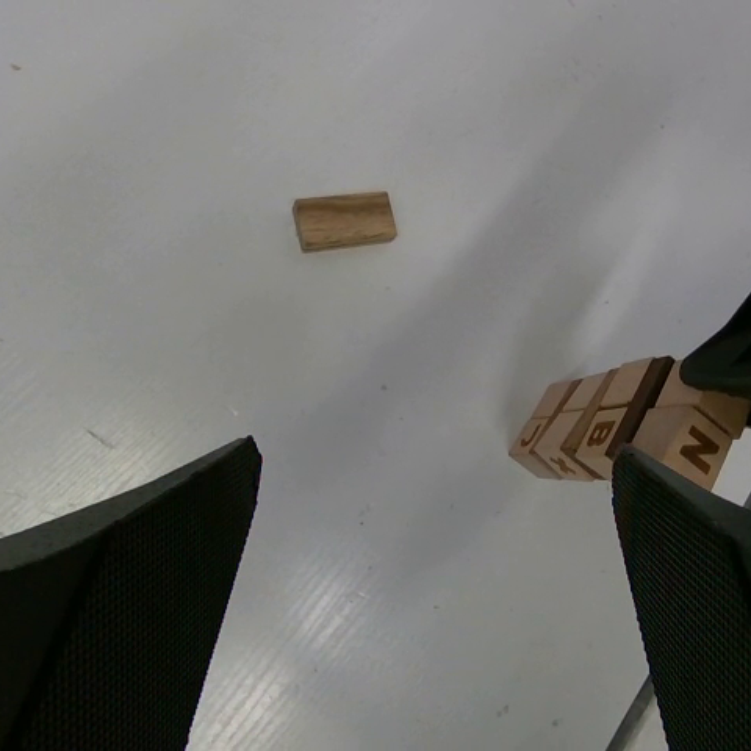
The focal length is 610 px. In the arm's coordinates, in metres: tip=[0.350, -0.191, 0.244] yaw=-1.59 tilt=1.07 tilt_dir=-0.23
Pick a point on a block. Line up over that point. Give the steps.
Block: pixel (330, 222)
Going straight down, the gripper lands at: (313, 463)
Error right in the picture ≈ 0.002 m
Error up in the picture ≈ 0.145 m
Picture right, in the arm's axes = (cos(yaw), sin(yaw)) = (cos(-1.59), sin(-1.59)) = (-0.019, -1.000)
Picture up, in the arm's axes = (-sin(yaw), cos(yaw)) = (1.000, -0.019)
Move = error right × picture right + error up × picture up = 0.002 × (-0.019, -1.000) + 0.145 × (1.000, -0.019) = (0.145, -0.005) m
Target = tip + move = (0.350, -0.191) + (0.145, -0.005) = (0.495, -0.196) m
Distance to move = √(0.145² + (-0.005)²) = 0.145 m
Lined up before moving (within 0.02 m)? 0.145 ≥ 0.02, so no
